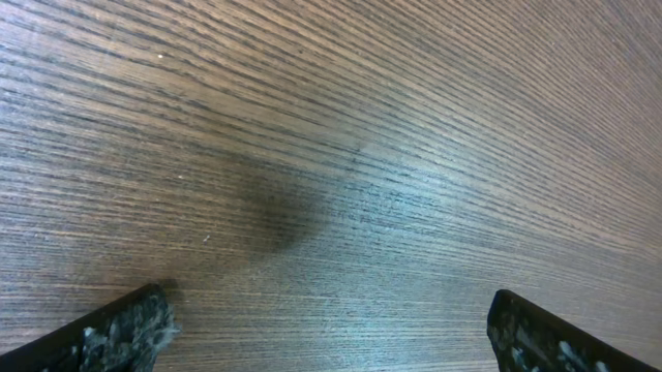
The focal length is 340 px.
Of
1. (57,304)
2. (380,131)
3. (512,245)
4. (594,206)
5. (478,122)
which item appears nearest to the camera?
(57,304)

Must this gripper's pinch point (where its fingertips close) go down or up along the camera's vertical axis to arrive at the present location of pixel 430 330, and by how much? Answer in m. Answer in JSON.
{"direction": "down", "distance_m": 0.036}

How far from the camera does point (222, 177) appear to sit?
100 millimetres

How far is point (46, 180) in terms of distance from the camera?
0.081 meters

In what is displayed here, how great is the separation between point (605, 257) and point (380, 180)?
0.203 meters

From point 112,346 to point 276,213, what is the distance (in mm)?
55

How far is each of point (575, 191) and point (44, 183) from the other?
0.235m

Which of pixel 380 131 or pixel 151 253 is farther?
pixel 380 131

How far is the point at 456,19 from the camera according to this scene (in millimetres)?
124

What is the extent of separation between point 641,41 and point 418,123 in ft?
0.515

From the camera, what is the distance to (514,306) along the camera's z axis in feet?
0.275

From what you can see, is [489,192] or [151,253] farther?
[489,192]

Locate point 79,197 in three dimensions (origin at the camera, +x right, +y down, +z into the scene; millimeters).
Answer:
(-65, 3, 85)

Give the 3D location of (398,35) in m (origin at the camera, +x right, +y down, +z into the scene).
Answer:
(0.023, -0.052, 0.115)

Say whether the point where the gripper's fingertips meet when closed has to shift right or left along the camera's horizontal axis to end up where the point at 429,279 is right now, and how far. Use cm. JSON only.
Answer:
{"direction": "right", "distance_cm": 4.6}

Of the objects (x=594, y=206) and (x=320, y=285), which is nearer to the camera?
(x=320, y=285)

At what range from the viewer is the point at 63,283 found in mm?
88

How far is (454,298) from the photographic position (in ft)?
0.537

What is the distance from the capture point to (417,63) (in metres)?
0.121

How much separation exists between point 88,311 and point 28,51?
6.8 cm

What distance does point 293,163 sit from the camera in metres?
0.109

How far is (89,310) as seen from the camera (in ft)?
0.304

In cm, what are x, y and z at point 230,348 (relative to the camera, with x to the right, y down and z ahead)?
(-3.5, 5.6, 11.6)

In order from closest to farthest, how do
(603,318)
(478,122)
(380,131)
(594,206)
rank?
(380,131), (478,122), (594,206), (603,318)

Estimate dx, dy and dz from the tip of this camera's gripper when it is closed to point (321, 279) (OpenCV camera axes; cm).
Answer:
(-0.3, 0.1, 3.0)

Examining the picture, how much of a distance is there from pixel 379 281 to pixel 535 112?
4.25 inches

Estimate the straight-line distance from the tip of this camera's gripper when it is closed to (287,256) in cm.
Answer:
2.7
